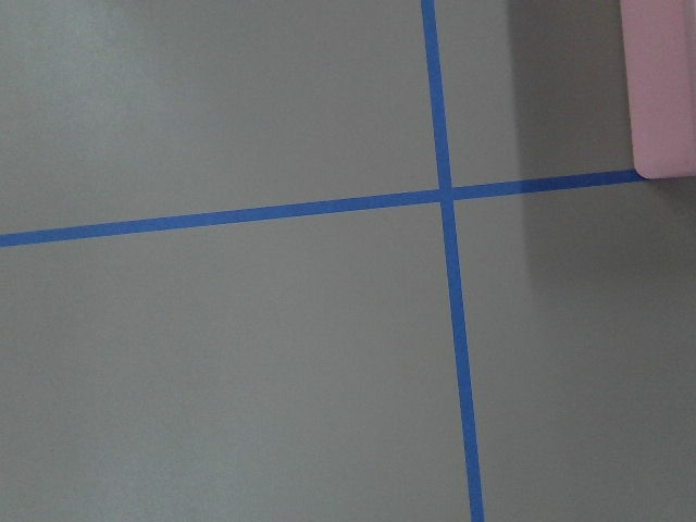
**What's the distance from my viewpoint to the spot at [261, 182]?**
about 39.5 centimeters

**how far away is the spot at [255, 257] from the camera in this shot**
about 39.5 centimeters

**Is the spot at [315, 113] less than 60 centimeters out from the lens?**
yes

